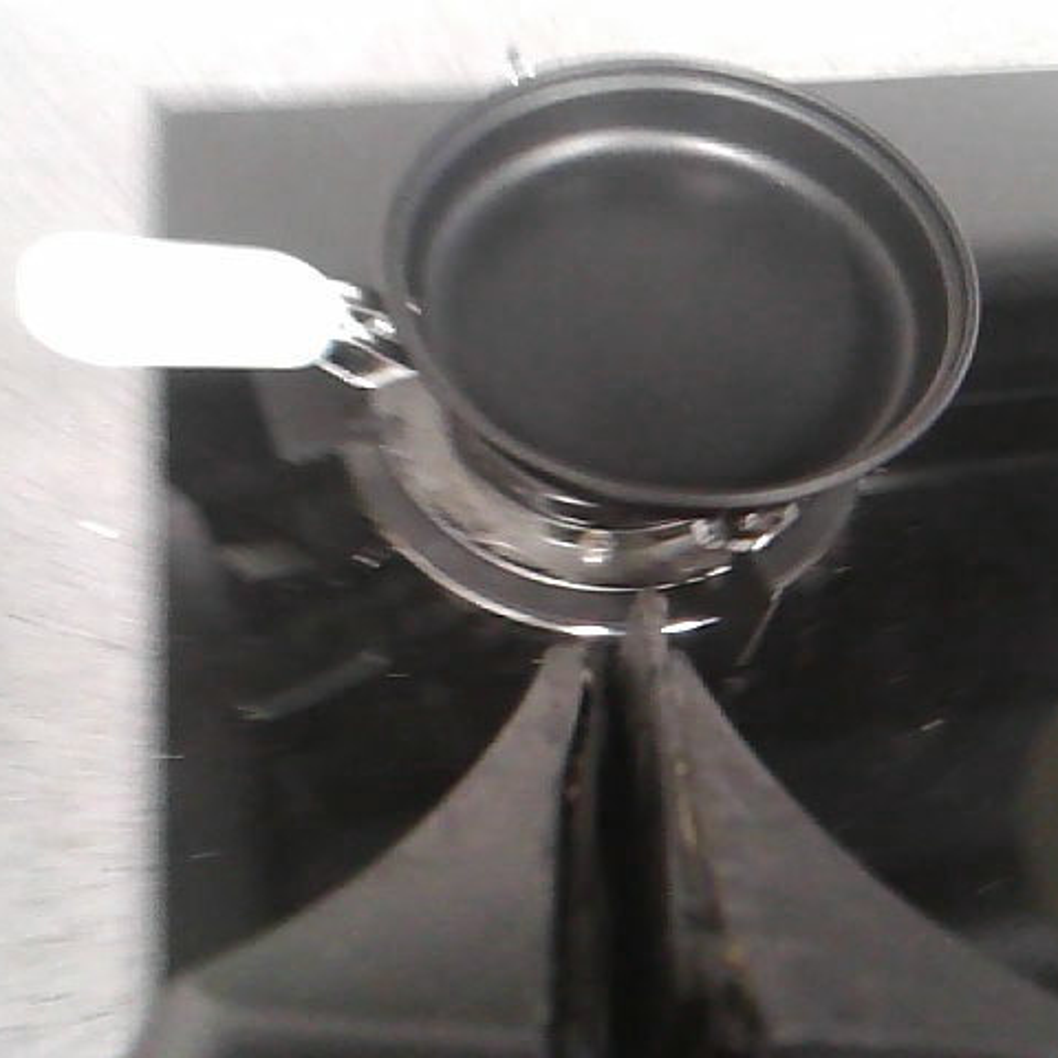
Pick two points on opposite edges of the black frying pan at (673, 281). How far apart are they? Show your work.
True span ≈ 16.4 cm
Edges: (387, 254), (974, 319)
Span in the image = √((974 − 387)² + (319 − 254)²) = 591 px
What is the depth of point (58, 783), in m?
0.30
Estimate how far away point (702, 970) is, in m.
0.06
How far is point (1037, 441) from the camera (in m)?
0.39
